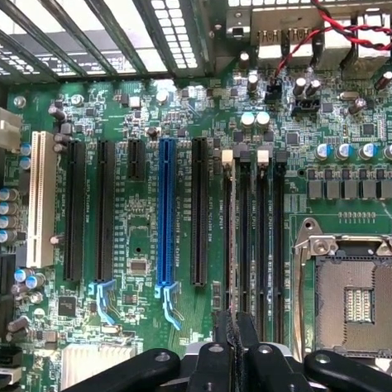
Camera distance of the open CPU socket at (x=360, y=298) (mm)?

189 mm.

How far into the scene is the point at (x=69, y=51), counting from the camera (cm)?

19 cm.

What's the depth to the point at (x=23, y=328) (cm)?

21 cm.

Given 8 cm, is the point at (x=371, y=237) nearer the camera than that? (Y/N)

N.

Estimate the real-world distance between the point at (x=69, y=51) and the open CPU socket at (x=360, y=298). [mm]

223 mm.

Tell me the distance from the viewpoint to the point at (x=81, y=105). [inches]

9 in.

